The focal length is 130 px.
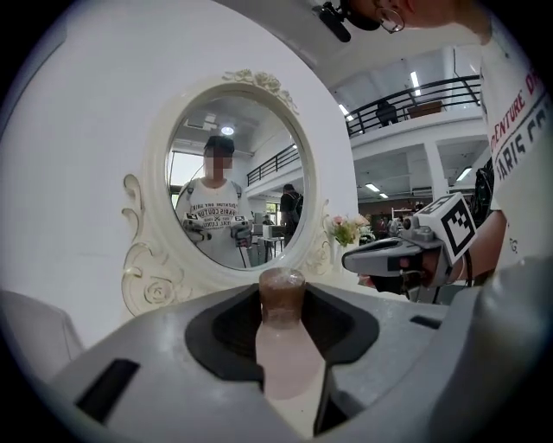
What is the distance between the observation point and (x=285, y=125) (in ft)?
1.468

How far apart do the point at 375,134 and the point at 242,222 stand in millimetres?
3182

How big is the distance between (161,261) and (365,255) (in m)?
0.354

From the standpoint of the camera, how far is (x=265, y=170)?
0.399m

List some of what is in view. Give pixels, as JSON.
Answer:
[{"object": "small container", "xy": [283, 347]}]

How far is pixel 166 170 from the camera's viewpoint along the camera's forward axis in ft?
0.691

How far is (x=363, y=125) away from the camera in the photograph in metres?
2.405

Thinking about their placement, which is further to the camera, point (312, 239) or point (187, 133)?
point (312, 239)

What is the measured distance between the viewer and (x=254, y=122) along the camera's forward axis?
369 mm

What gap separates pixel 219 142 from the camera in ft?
1.000

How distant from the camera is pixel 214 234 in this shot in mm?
297

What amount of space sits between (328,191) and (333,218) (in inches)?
4.79

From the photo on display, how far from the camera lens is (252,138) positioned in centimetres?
36.8

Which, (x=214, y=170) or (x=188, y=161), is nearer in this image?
(x=188, y=161)

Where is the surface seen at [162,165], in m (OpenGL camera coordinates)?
(-0.230, 0.109, -0.198)

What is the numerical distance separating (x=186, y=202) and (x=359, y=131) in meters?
3.725

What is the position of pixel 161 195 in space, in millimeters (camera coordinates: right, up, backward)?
(-224, 49, -200)
